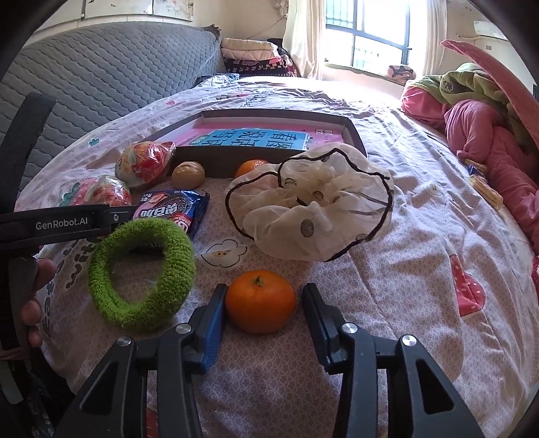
Judging by the image, how wide do you think the small orange is?
a: 3.7 cm
b: 7.5 cm
c: 15.2 cm

a

depth check: the white gauzy scrunchie vs the blue cookie packet, which is farther
a: the blue cookie packet
b: the white gauzy scrunchie

a

How far is the shallow dark box from where the picture was taken?
a: 71.7 cm
b: 10.5 cm
c: 19.9 cm
d: 37.8 cm

c

Which is nearest the camera out of the small orange and the walnut?
a: the small orange
b: the walnut

a

Say how far the shallow dark box at pixel column 215, row 161 is from the walnut at pixel column 188, row 174.
a: 3.5 cm
b: 7.5 cm

a

